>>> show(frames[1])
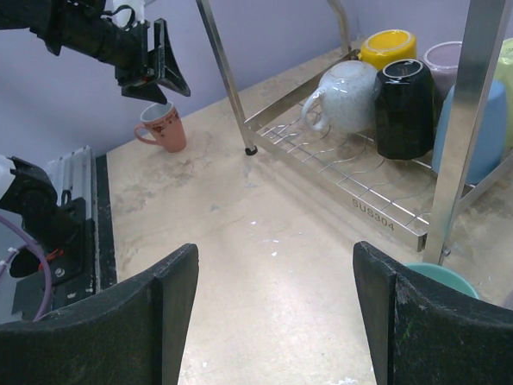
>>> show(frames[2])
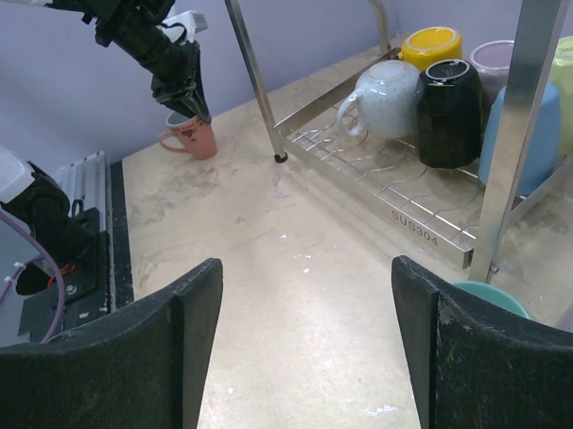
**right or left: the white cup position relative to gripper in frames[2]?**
Right

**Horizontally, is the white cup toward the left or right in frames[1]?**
Right

